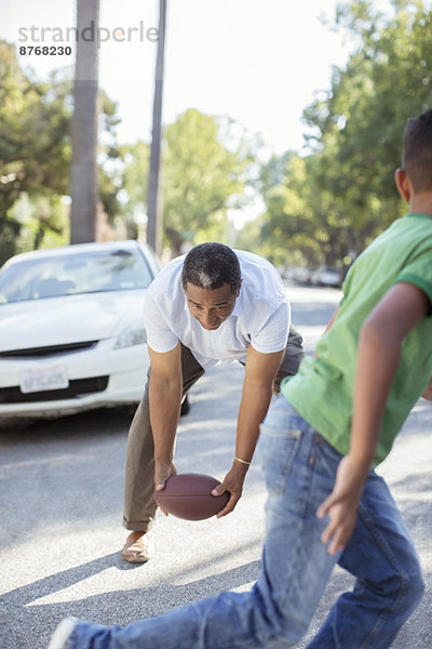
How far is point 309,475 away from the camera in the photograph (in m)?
1.95

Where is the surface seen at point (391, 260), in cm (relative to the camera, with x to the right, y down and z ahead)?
(43, -16, 185)

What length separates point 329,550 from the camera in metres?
1.83

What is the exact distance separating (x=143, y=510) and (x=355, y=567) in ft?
5.93

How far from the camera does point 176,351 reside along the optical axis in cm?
320

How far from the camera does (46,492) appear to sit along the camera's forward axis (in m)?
4.82

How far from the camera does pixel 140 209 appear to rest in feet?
210

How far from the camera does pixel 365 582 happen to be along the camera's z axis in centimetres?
215

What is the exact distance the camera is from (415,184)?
193 cm

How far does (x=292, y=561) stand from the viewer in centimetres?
192

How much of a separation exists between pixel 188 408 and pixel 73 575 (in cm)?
343

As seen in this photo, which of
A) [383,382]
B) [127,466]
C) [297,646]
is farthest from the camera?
[127,466]

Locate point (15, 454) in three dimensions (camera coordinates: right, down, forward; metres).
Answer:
(-1.54, 1.00, 5.76)

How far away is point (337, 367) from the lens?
1941mm

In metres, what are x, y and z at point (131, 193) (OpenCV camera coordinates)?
(-6.37, -9.86, 56.19)

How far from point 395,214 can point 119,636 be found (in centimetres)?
3131

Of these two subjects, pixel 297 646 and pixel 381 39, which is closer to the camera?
pixel 297 646

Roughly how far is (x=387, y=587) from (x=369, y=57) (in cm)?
3188

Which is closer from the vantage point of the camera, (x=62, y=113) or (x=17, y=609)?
(x=17, y=609)

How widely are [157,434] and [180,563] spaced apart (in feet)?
2.73

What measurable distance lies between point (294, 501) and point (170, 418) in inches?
53.0

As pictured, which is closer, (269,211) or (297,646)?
(297,646)

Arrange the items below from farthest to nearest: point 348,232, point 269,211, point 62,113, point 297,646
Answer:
1. point 269,211
2. point 348,232
3. point 62,113
4. point 297,646
